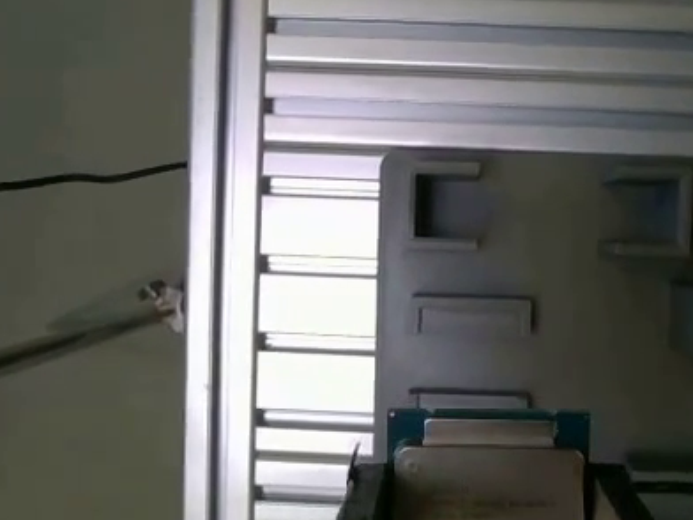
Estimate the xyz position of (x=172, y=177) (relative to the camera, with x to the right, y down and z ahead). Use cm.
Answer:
(-29.3, -13.9, 123.7)

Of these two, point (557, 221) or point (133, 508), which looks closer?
point (557, 221)

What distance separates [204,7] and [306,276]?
0.143m

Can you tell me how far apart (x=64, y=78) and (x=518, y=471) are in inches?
50.09

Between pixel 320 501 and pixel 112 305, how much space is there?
972 mm

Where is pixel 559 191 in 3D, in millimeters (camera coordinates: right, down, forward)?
(104, -33, 333)

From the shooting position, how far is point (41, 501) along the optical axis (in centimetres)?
128.2

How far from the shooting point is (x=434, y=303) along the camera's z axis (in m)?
0.334

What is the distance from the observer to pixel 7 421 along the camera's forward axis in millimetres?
1285

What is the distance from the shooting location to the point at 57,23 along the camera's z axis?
125.6 centimetres

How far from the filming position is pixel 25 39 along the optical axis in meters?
1.266

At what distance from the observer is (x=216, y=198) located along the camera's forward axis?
14.31 inches

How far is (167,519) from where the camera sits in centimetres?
124.5

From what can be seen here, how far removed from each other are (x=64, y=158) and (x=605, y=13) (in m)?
1.112

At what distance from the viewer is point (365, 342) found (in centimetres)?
35.6

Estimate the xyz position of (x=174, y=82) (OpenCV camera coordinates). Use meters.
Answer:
(-0.288, -0.301, 1.232)

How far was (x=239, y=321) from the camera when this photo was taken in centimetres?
36.5

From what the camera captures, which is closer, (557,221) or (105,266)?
(557,221)

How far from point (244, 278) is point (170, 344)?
36.11 inches

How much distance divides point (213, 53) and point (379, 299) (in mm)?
148

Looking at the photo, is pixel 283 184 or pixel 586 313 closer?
pixel 586 313
